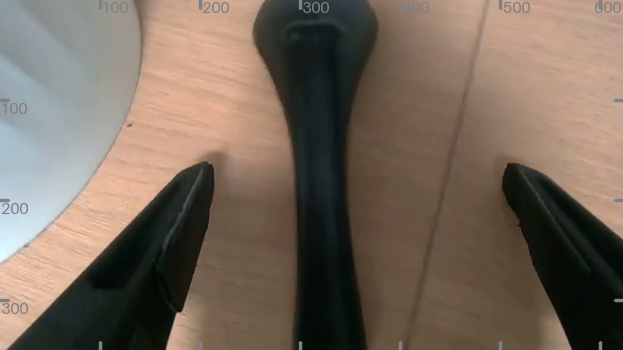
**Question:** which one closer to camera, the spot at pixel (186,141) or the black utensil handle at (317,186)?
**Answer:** the black utensil handle at (317,186)

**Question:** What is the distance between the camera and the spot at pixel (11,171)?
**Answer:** approx. 0.121 metres

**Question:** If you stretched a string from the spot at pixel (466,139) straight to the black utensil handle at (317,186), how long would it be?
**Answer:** approx. 0.057 metres

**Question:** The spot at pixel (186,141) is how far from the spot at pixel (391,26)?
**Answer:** approx. 0.089 metres

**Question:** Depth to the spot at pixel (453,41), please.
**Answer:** approx. 0.145 metres

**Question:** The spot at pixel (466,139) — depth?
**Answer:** approx. 0.135 metres

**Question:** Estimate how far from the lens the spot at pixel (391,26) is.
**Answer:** approx. 0.149 metres

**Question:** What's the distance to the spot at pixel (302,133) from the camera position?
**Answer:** approx. 0.128 metres

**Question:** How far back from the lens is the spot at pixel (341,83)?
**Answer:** approx. 0.132 metres

